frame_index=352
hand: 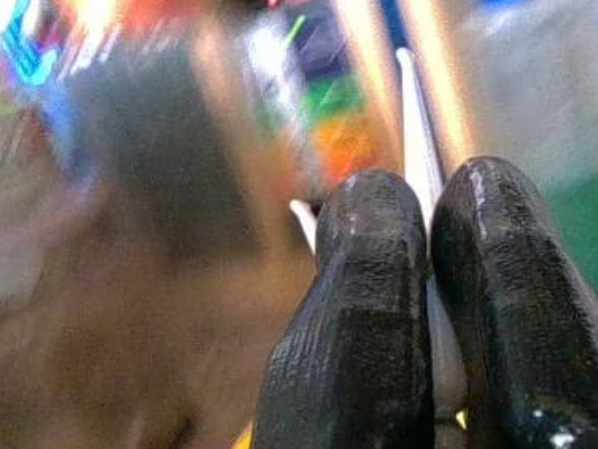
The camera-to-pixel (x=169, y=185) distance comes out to 32 centimeters.
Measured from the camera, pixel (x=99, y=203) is 32 centimeters away.
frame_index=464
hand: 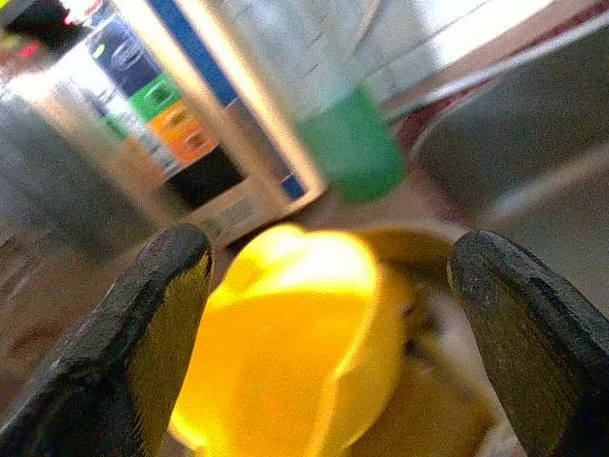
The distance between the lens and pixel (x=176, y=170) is 28 centimeters.
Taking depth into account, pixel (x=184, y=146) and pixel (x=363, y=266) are 17 centimeters apart.
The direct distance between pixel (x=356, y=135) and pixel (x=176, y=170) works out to 14 centimeters.
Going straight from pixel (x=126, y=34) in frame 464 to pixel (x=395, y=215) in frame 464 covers 21 centimeters.
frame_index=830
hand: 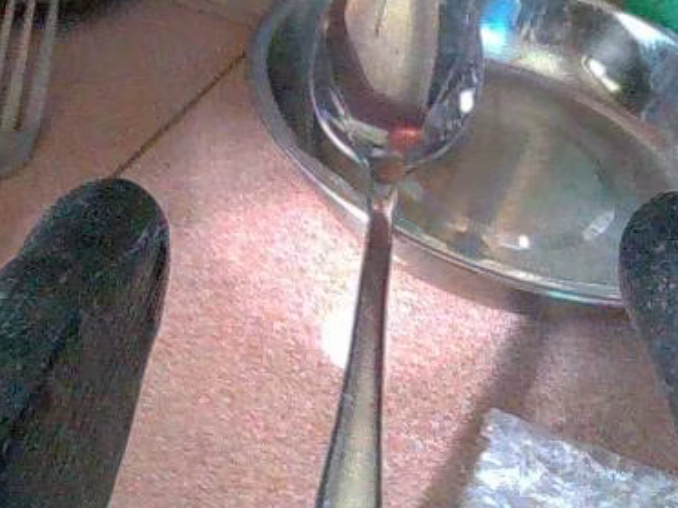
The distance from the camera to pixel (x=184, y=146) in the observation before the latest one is 28 centimeters.
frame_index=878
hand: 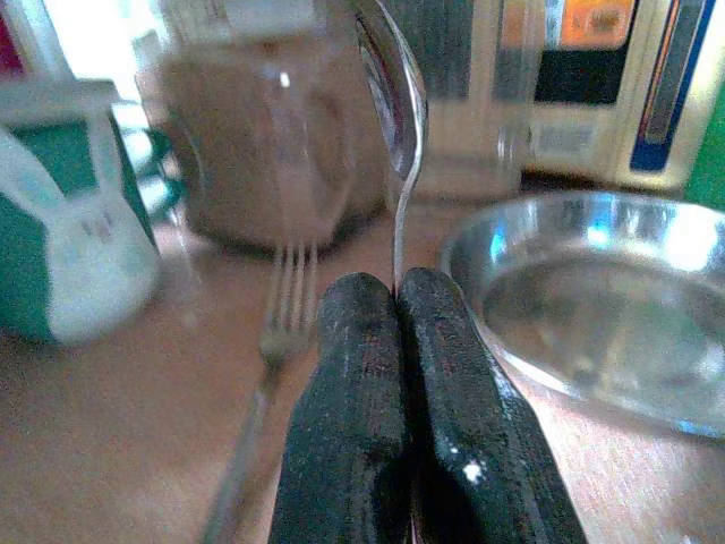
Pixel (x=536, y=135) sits 29 centimeters from the camera.
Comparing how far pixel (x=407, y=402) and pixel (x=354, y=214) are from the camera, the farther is pixel (x=354, y=214).
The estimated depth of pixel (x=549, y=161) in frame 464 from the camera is 40 centimeters.
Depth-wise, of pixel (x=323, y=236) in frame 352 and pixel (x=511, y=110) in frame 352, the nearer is pixel (x=323, y=236) in frame 352.
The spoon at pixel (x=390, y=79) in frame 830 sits 16 centimeters from the camera.
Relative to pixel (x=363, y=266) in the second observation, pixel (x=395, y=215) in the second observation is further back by 10 centimeters.
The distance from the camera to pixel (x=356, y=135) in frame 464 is 27 centimeters.
